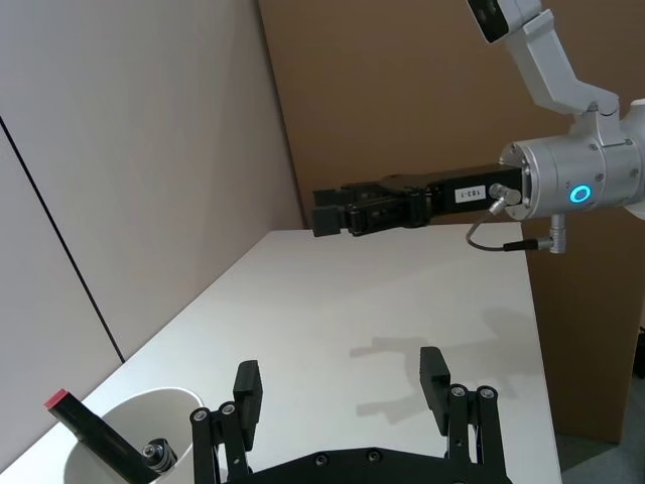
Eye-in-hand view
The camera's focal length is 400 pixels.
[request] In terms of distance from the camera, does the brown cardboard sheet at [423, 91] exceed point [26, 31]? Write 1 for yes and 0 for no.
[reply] 1
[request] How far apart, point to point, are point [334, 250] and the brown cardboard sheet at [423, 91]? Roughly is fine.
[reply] 34 cm
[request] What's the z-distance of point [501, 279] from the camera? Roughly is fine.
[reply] 57 cm
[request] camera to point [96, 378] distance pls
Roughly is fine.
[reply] 49 cm
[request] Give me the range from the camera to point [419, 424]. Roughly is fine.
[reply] 36 cm
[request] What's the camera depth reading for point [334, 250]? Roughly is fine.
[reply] 75 cm
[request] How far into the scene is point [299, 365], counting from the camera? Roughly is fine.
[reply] 46 cm
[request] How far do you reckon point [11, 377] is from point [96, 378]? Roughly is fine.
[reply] 10 cm
